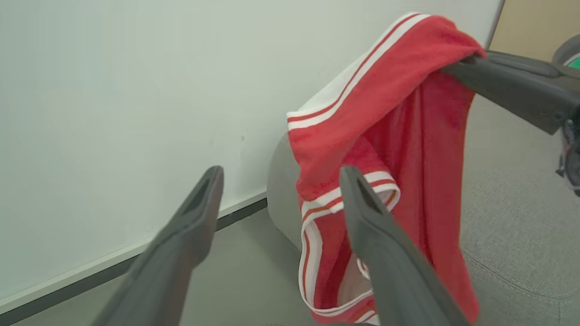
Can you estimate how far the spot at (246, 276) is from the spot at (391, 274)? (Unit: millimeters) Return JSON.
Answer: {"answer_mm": 657}
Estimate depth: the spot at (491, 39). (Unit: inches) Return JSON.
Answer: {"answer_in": 51.9}
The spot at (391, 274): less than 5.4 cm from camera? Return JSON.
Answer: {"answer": false}
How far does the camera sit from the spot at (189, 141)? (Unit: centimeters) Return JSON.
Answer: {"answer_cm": 62.0}
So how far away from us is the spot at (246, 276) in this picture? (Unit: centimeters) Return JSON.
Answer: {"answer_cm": 67.3}
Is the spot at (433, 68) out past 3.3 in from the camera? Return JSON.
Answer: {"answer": true}
